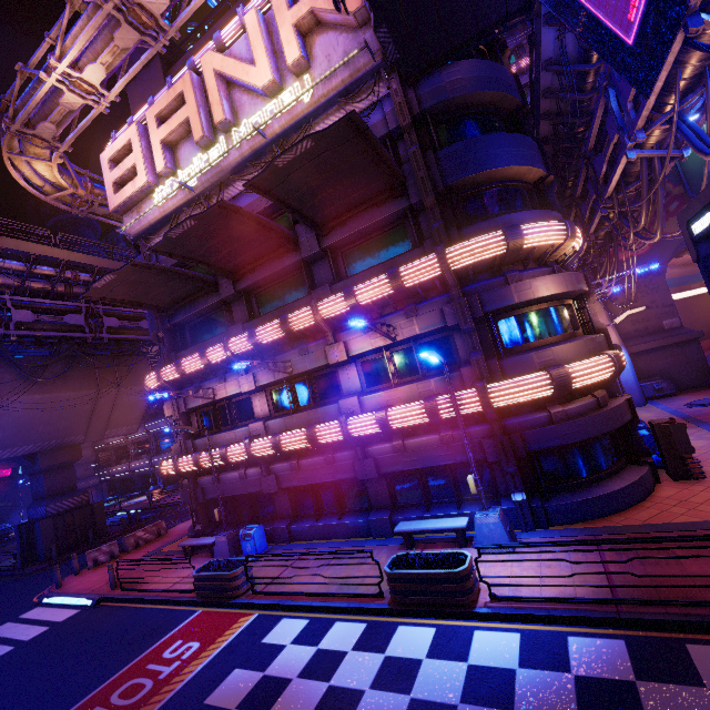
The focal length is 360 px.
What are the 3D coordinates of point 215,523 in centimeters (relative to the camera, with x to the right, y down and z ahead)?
(-718, 867, 1831)

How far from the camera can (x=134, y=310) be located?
27656 mm

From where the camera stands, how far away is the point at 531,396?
10.9 m

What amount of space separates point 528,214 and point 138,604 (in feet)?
67.0

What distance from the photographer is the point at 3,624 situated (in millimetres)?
15297

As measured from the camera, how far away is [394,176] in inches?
485

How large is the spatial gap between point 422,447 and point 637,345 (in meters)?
23.8

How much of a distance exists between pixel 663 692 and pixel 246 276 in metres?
17.4

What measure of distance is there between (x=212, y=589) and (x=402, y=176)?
1580cm

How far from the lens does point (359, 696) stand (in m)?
6.86

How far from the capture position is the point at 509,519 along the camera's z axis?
11.5 metres

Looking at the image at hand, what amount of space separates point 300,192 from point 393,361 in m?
6.99

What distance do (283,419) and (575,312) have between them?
12.4m

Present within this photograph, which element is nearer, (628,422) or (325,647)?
(325,647)

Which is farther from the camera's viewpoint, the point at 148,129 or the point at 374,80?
the point at 148,129

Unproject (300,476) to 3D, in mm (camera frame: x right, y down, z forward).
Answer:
(-2380, 5264, 15383)

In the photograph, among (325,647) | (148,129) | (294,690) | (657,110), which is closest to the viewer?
(294,690)

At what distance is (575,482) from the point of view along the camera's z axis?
11.4 meters

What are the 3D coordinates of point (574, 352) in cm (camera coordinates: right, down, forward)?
(709, -9, 1149)

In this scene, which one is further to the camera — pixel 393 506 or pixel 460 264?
pixel 393 506

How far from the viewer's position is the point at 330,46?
13.3m

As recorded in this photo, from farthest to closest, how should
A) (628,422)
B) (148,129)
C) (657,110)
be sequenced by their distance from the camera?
(148,129)
(628,422)
(657,110)

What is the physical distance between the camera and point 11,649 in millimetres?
12688
